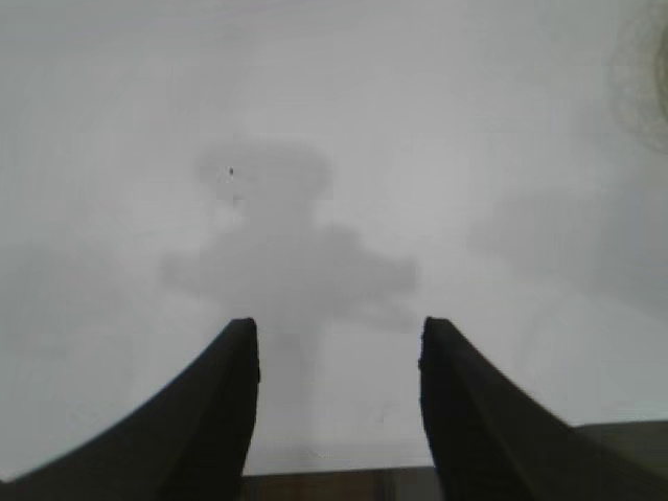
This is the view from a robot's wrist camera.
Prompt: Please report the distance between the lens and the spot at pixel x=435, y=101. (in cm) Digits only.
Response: 35.8

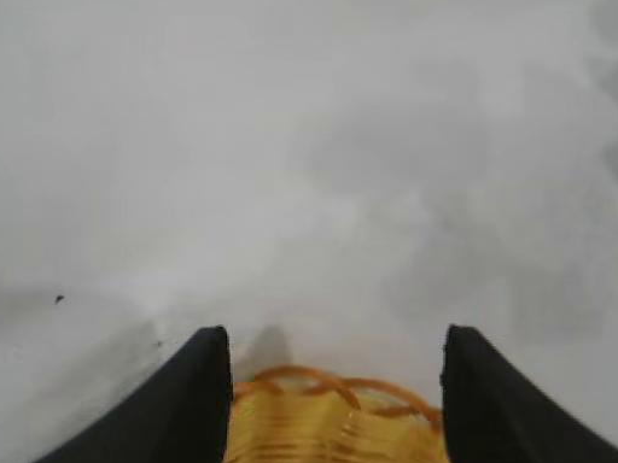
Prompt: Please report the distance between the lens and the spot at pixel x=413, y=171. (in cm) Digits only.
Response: 27.5

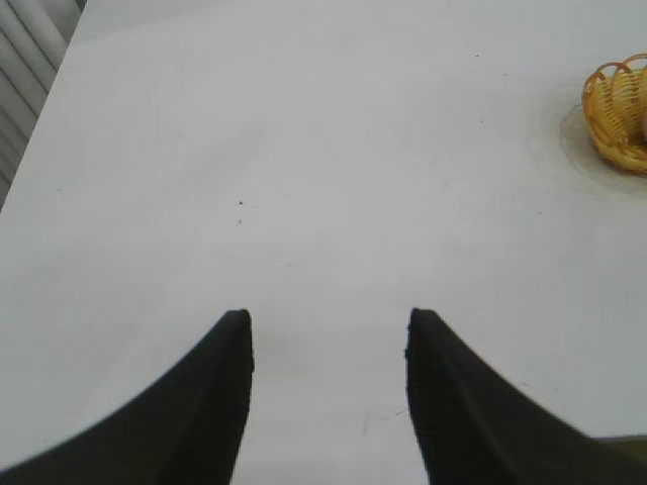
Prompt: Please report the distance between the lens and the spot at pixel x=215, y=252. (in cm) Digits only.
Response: 40.3

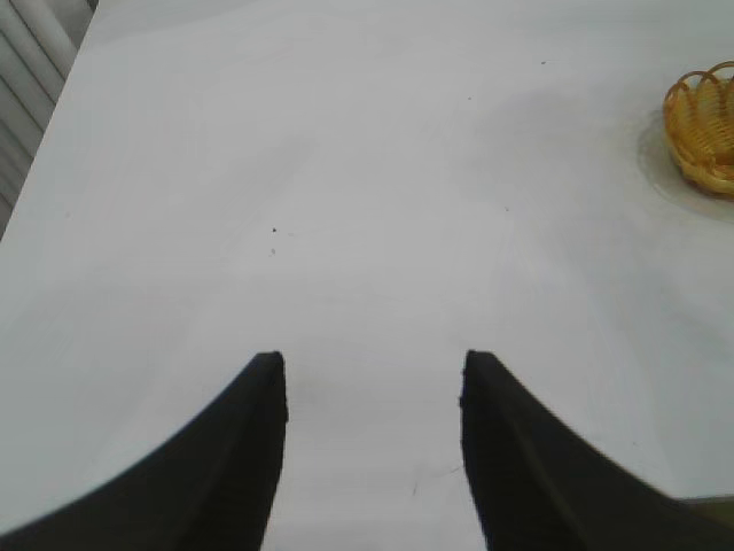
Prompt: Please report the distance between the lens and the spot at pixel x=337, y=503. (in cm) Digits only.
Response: 32.1

